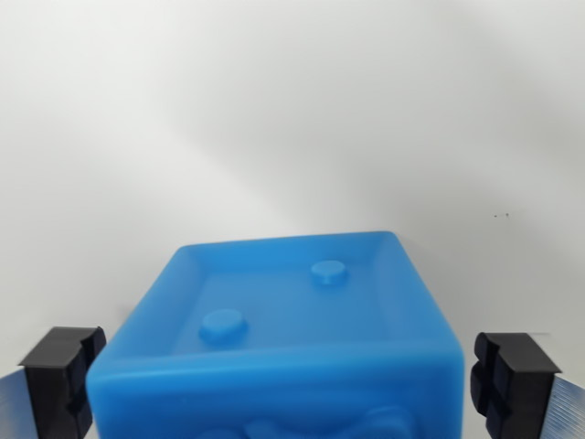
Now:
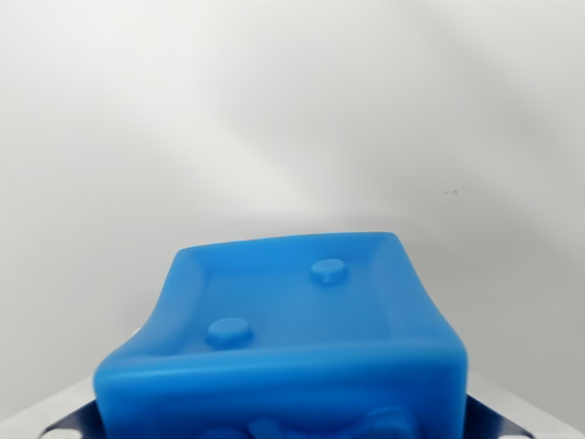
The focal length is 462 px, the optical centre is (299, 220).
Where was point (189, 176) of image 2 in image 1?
[168, 194]
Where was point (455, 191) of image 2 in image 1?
[507, 214]
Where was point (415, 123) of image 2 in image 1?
[458, 128]
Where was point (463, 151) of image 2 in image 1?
[519, 163]
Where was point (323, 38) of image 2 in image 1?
[340, 17]
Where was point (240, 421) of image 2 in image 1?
moved
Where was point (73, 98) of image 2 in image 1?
[16, 95]
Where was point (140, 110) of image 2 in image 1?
[102, 110]
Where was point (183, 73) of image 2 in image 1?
[157, 62]
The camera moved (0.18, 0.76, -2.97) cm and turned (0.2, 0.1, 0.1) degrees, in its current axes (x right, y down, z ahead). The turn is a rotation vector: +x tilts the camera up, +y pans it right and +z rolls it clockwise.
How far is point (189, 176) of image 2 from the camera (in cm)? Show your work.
Same point in image 1: (168, 194)
Lens distortion: small
Without the rotation = (168, 194) rotated by (-0.2, -0.1, -0.1) degrees = (167, 196)
Disparity in x = 167 − 189 = -22 px
Pixels from centre = 167 − 299 = -132 px
Depth = (focal length × move right − pixels from centre × move ahead) / disparity = (462 × 0.18 − (-132) × (-2.97)) / (-22) = (83.16 − 392.04) / (-22) = -308.88 / (-22) = 14.0 cm
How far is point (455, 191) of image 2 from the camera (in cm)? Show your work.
Same point in image 1: (507, 214)
Lens distortion: small
Without the rotation = (507, 214) rotated by (-0.2, -0.1, -0.1) degrees = (506, 215)
Disparity in x = 506 − 455 = 51 px
Pixels from centre = 506 − 299 = 207 px
Depth = (focal length × move right − pixels from centre × move ahead) / disparity = (462 × 0.18 − 207 × (-2.97)) / 51 = (83.16 − (-614.79)) / 51 = 697.95 / 51 = 13.7 cm
